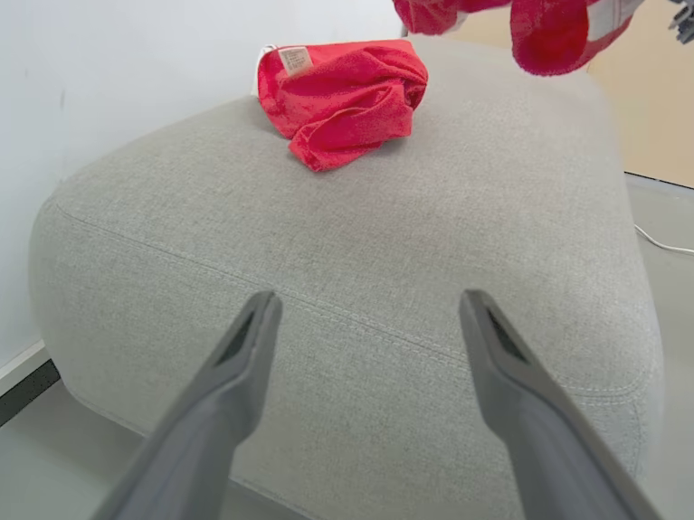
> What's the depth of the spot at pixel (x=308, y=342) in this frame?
30.8 centimeters
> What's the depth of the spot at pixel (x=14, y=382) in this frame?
54.8 centimeters
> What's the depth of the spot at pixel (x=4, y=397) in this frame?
54.3 centimeters
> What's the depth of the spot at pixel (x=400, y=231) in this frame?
34.5 centimeters
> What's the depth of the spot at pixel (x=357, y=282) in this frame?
31.5 centimeters
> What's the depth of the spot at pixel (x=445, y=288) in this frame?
31.1 centimeters
